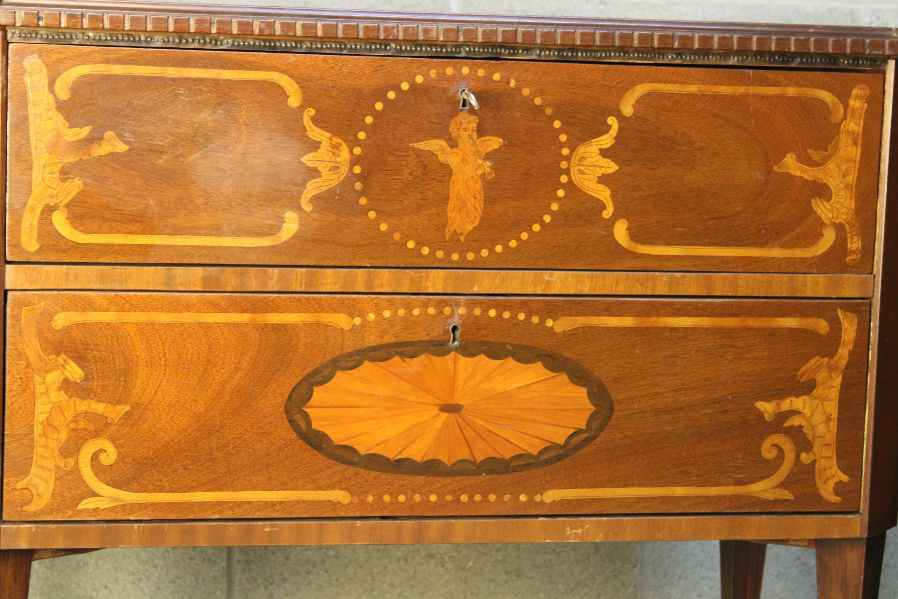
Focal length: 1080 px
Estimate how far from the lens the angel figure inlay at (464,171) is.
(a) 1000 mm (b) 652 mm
(a)
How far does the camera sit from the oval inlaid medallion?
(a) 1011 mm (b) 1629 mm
(a)
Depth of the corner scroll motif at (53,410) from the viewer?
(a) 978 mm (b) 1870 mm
(a)
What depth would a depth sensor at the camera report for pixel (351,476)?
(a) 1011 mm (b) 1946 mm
(a)
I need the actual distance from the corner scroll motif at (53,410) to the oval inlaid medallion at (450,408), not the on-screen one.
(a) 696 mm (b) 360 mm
(b)
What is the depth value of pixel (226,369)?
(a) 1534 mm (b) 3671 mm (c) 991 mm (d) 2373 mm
(c)
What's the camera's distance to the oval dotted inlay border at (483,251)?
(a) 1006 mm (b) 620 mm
(a)
